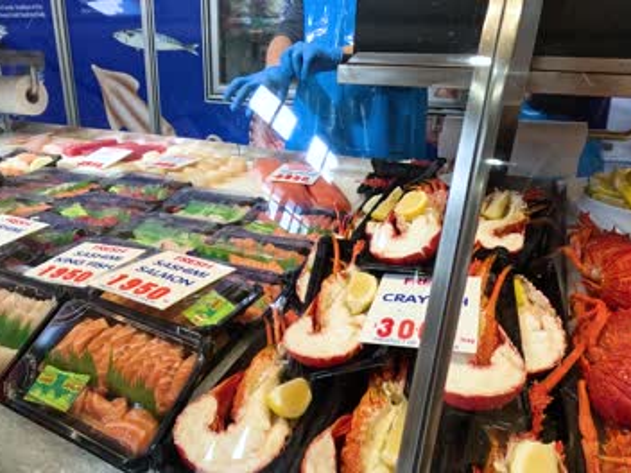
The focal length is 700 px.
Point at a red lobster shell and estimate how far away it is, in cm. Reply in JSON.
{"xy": [619, 269], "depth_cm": 73.4}
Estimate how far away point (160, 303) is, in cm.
72.1
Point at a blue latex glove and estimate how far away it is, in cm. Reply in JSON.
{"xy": [257, 81], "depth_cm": 110.4}
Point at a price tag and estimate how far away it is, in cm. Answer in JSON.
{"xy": [162, 278], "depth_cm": 77.5}
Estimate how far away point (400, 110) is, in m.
1.427
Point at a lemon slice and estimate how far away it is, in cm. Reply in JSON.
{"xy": [395, 438], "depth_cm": 58.2}
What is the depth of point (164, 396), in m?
0.669
